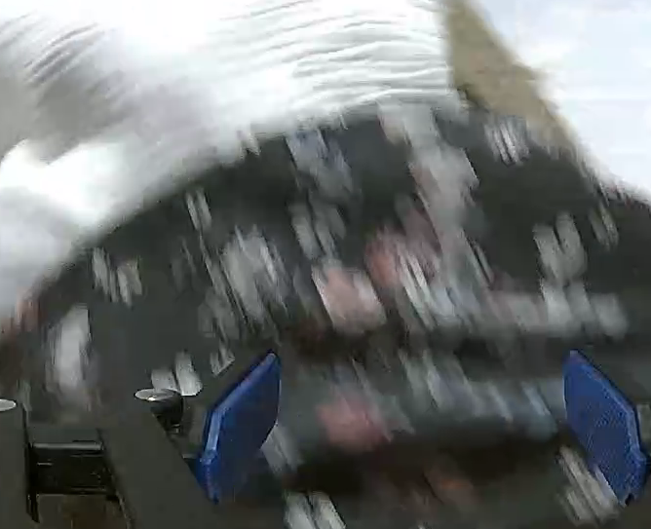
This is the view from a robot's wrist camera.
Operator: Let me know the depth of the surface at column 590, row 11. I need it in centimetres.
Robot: 86 centimetres
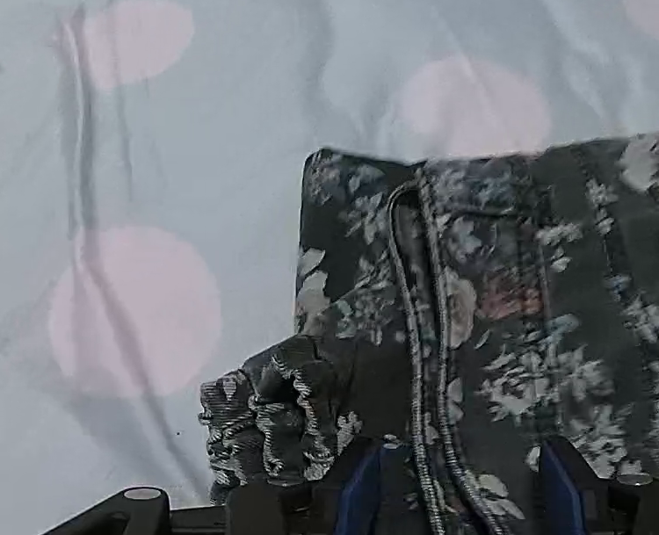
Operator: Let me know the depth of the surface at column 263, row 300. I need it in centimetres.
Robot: 21 centimetres
